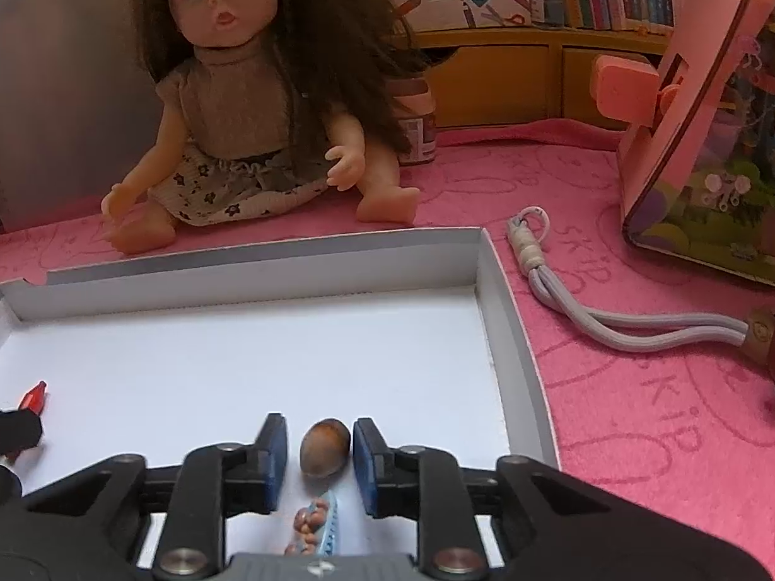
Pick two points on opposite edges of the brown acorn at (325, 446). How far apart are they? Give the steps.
Real span ≈ 2.1 cm
Edges: (325, 419), (325, 477)
Apparent span = 477 − 419 = 58 px
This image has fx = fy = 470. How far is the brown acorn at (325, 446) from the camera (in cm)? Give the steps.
Distance from the camera = focal length × real span ÷ apparent span = 470 × 2.1 ÷ 58 = 17.0 cm
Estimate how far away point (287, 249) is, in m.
0.23
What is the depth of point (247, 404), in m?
0.20
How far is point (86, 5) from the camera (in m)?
0.31
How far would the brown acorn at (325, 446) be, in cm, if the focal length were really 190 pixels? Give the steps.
Distance from the camera = focal length × real span ÷ apparent span = 190 × 2.1 ÷ 58 = 6.9 cm
